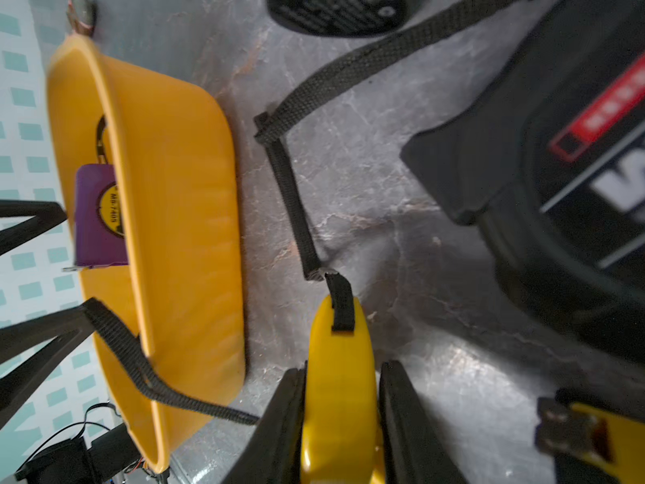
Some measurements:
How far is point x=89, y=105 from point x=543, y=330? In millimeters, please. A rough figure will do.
I get 315 millimetres.

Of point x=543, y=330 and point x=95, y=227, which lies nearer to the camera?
That's point x=543, y=330.

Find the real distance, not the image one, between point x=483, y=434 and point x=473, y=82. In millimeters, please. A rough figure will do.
They're about 122 millimetres apart.

